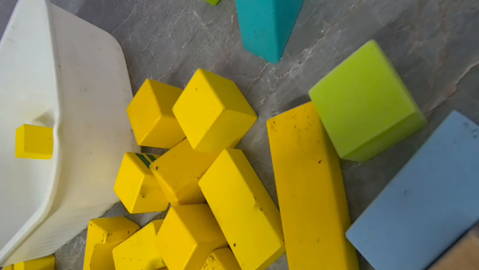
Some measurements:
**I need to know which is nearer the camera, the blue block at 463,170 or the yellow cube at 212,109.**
The blue block

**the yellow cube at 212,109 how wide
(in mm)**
39 millimetres

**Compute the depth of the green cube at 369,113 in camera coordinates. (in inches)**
4.3 inches

